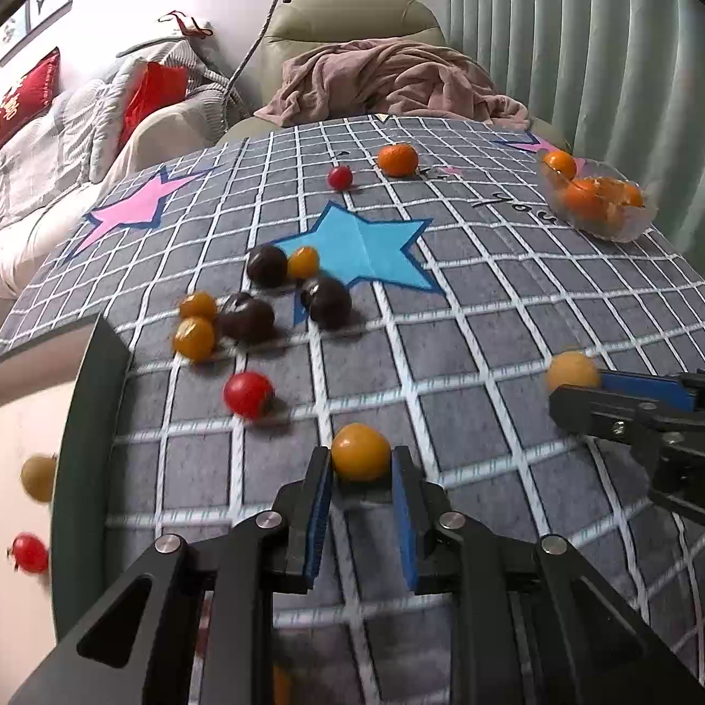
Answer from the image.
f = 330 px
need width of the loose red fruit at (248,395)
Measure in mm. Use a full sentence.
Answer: For the loose red fruit at (248,395), the width is 23 millimetres.
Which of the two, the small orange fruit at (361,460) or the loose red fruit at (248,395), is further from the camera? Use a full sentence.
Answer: Between the small orange fruit at (361,460) and the loose red fruit at (248,395), the greater distance from the camera belongs to the loose red fruit.
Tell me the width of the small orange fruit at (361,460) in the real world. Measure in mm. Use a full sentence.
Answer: The small orange fruit at (361,460) has a width of 21 millimetres.
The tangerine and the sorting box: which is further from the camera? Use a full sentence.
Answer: Checking the tangerine against the sorting box, the farther from the camera turns out to be the tangerine.
